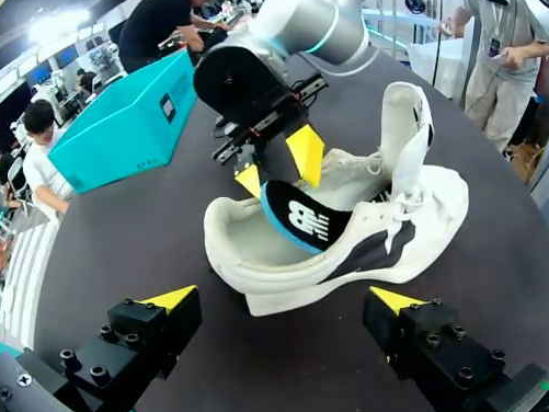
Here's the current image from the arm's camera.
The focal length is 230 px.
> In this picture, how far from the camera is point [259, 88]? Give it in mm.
198mm
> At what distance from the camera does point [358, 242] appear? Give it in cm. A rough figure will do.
15cm
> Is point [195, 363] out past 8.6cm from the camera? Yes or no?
yes
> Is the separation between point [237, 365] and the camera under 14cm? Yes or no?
no
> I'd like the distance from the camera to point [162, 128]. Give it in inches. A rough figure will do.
15in
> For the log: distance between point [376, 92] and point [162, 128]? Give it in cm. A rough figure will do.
46cm
